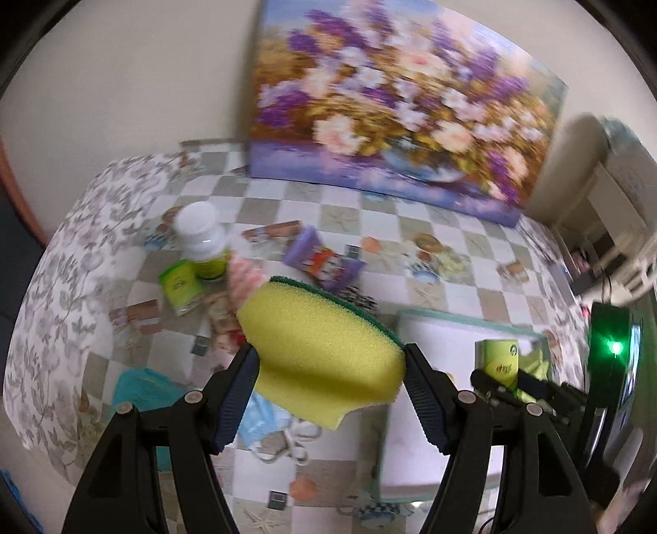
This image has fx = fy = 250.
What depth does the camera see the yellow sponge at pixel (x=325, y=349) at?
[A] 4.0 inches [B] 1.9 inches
A
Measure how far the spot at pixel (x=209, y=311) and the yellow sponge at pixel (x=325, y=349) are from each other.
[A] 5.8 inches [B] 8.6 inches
B
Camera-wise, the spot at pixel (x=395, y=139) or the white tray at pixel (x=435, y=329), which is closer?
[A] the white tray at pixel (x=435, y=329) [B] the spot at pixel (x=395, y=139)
A
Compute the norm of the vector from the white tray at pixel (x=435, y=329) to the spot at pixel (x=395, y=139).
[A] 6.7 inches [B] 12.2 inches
B
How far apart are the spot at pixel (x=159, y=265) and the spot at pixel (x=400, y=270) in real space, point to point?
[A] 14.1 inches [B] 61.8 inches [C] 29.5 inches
A
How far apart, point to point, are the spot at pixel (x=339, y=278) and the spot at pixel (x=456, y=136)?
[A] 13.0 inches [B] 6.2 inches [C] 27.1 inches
A
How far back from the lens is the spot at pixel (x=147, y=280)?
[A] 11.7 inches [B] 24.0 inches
A
